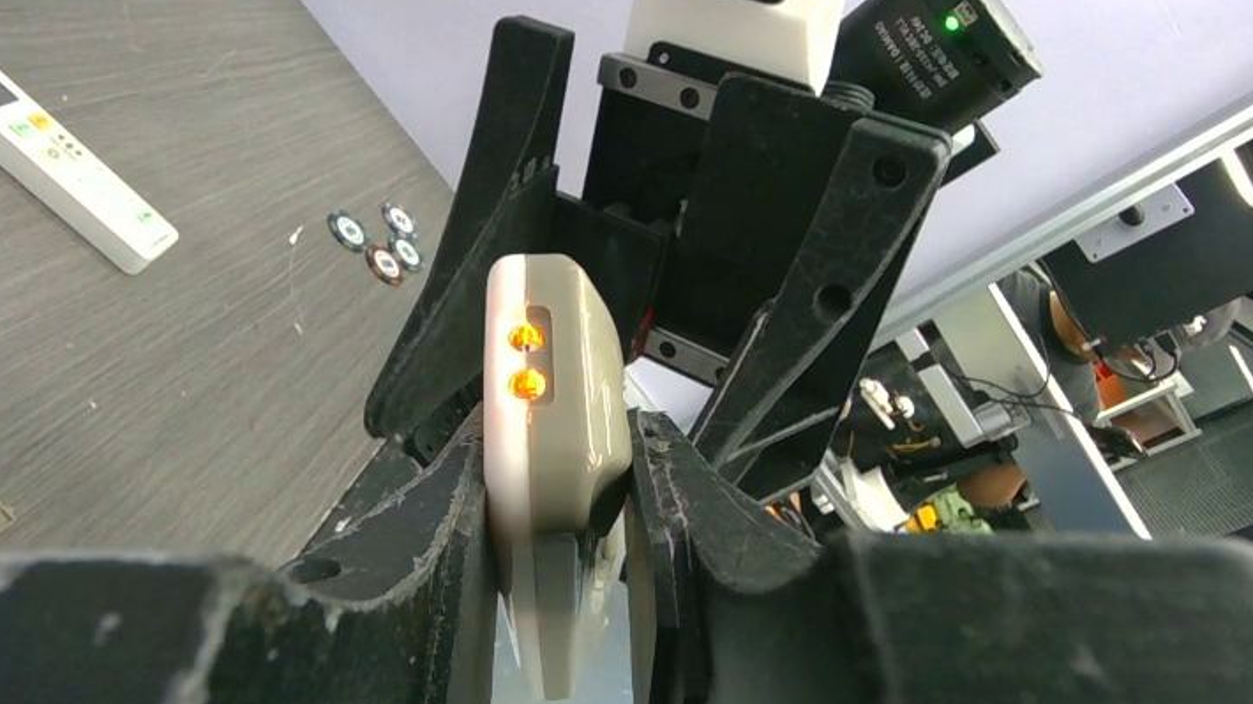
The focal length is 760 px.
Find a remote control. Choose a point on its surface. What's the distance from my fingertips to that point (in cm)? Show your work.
Where the fingertips would meet: pixel (573, 413), depth ≈ 14.9 cm
Remote control: pixel (553, 406), depth ≈ 10.9 cm
Ahead = object depth - fingertip depth = 10.9 - 14.9 = -4.0 cm
Right of the fingertips ≈ -0.2 cm
Down from the fingertips ≈ -0.6 cm
Total distance = √(ahead² + right² + down²) = √((-4.0)² + (-0.2)² + (-0.6)²) = 4.0 cm
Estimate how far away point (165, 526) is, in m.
0.368
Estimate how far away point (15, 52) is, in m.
0.449
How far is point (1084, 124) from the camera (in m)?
0.752
